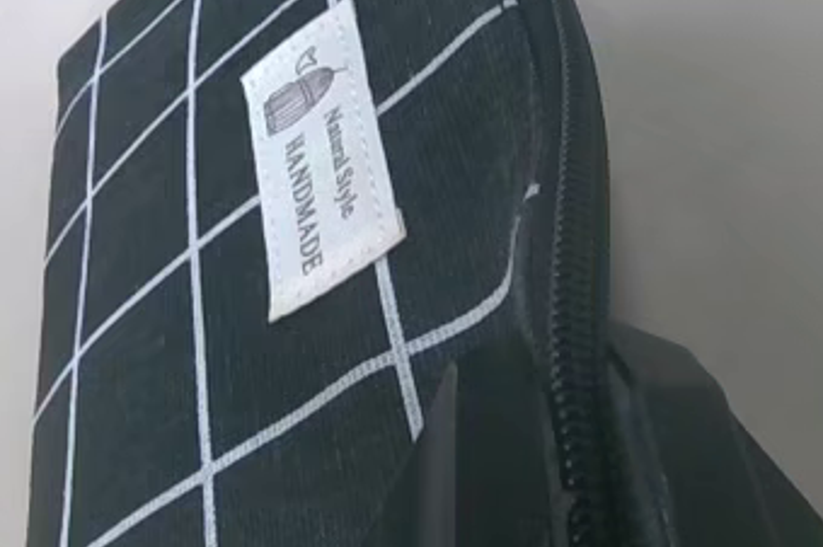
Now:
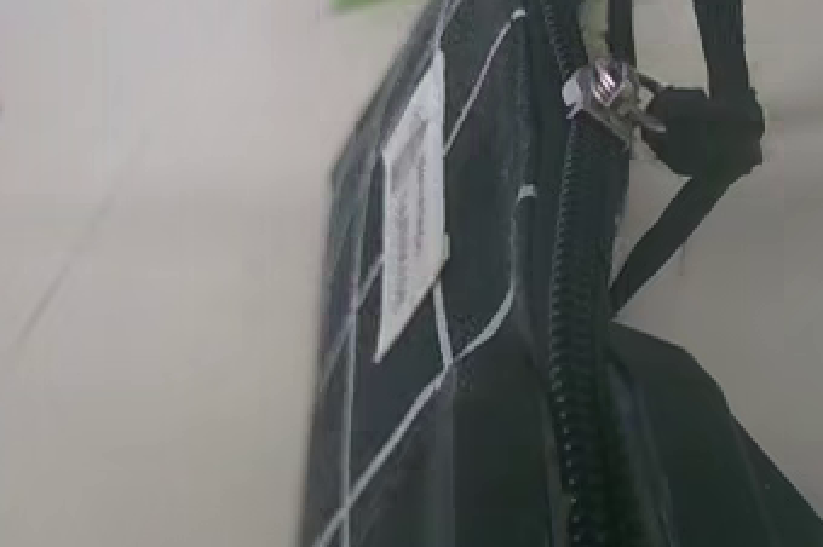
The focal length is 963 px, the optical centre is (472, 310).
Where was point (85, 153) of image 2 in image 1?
out of view
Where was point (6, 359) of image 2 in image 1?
out of view
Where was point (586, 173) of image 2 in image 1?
on the gripper
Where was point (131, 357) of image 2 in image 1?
[26, 67]
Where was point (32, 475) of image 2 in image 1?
out of view
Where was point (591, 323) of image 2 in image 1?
on the gripper
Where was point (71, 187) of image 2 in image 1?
out of view
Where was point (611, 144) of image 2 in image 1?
on the gripper
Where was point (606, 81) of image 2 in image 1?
moved
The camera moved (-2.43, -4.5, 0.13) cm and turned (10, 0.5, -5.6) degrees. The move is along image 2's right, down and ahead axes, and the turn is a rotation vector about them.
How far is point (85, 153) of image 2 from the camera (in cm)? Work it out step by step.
Same point in image 1: out of view, so can't triangulate
Depth by eye ≈ 37.7 cm
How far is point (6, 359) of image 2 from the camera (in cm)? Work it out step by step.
Same point in image 1: out of view, so can't triangulate
Depth by eye ≈ 29.9 cm
